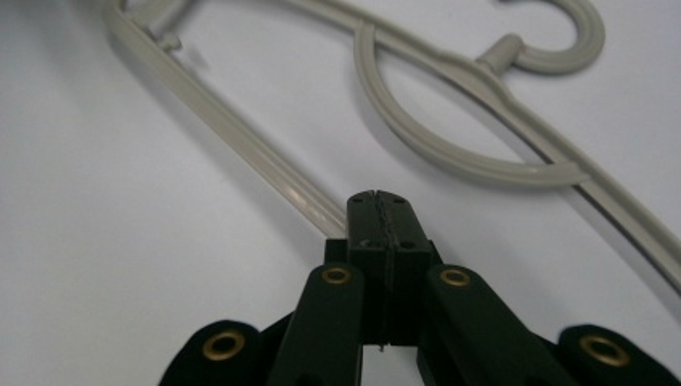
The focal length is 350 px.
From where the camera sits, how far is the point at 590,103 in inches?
6.61

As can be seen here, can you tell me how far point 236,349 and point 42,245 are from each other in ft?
0.497

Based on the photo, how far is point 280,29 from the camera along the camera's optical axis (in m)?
0.198

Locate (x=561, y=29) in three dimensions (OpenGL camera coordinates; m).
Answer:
(0.120, 0.088, -0.188)

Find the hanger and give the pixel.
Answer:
(448, 151)

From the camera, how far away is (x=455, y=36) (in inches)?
7.47

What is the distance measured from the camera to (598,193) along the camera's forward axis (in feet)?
0.481

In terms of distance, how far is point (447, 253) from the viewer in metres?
0.141

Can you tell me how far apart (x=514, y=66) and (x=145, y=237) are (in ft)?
0.645

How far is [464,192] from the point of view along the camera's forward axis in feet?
0.500

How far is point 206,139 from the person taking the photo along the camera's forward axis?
0.169 meters

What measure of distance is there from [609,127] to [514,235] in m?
0.075

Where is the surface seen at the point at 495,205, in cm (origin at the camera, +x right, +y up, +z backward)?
(6.7, -0.5, -14.9)

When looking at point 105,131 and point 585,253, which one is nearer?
point 585,253

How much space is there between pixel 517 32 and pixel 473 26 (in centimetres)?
2.4

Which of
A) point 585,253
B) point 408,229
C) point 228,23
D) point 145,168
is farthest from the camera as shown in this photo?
point 228,23

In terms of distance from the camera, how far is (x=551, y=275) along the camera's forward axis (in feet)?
0.447

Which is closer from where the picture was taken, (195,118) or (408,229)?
(408,229)
